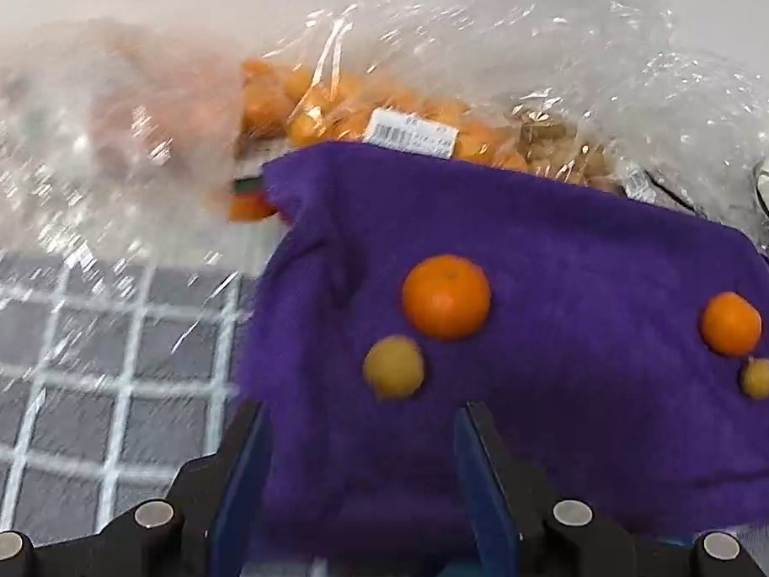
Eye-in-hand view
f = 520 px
Q: Quick check: how far is the orange at x=447, y=296 from the purple towel at x=597, y=376? Answer in cm. Tell me briefly.
A: 9.6 cm or so.
Q: What is the distance between the camera and the orange at x=447, y=296? Answer in cm. Tell me briefly.
A: About 23.1 cm from the camera.
Q: the orange at x=447, y=296 how wide
Answer in cm. Tell me briefly.
A: About 4.2 cm.
